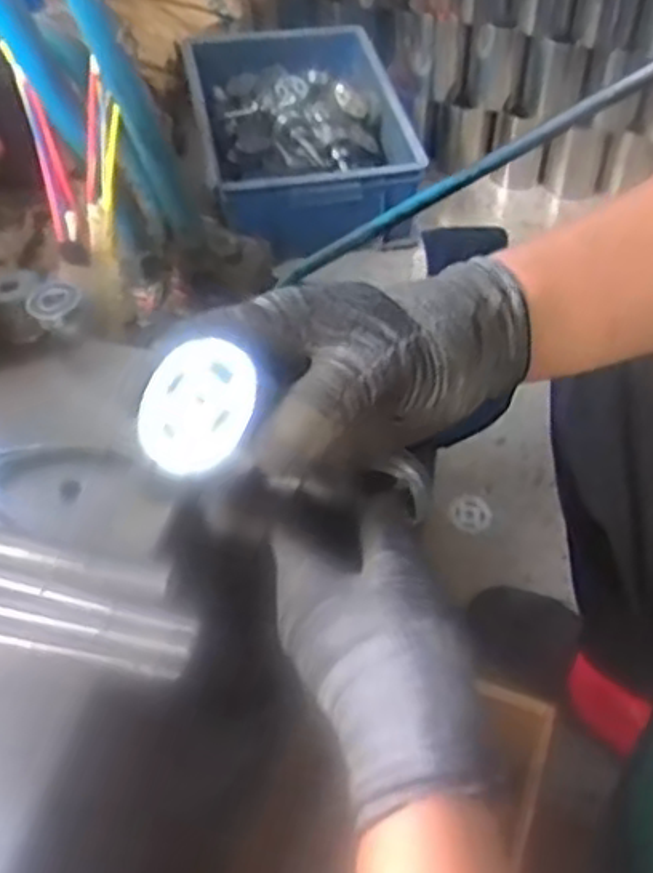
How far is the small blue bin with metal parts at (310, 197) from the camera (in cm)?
135.9
